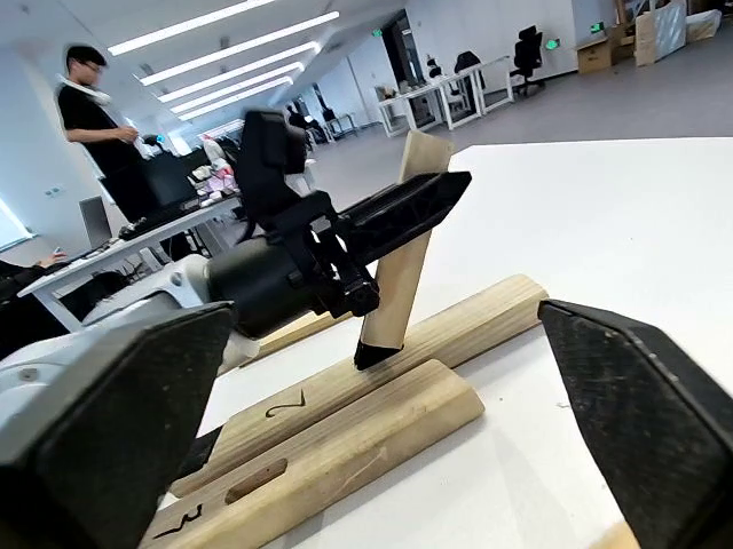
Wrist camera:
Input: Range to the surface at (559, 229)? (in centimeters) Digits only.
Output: 30.7
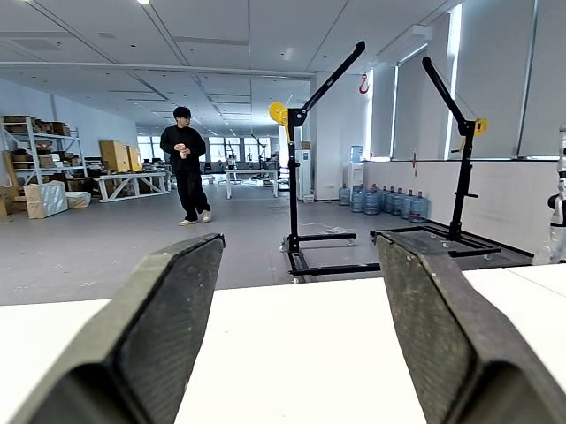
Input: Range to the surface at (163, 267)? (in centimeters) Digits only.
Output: 6.8
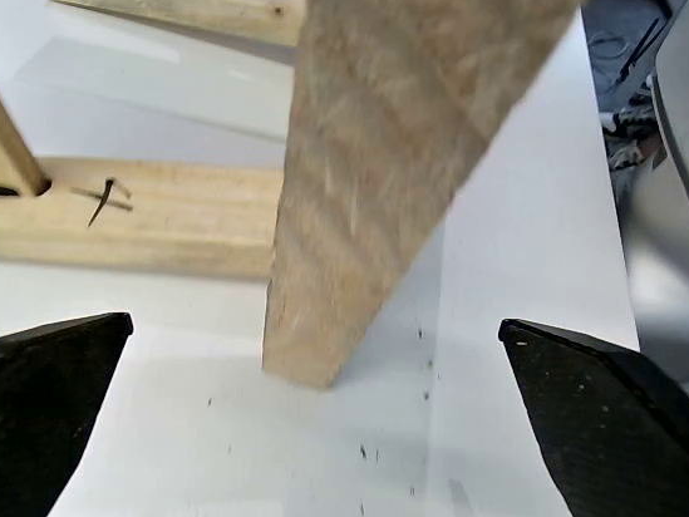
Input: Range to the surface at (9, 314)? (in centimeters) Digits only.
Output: 12.9
